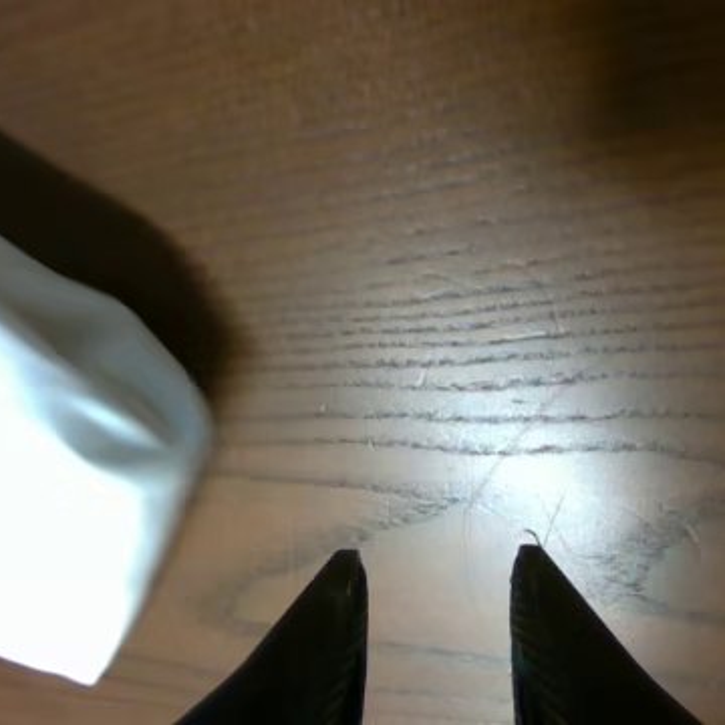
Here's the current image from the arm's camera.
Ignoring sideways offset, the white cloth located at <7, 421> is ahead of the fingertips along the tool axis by 3 in.
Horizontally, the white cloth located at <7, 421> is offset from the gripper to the left.
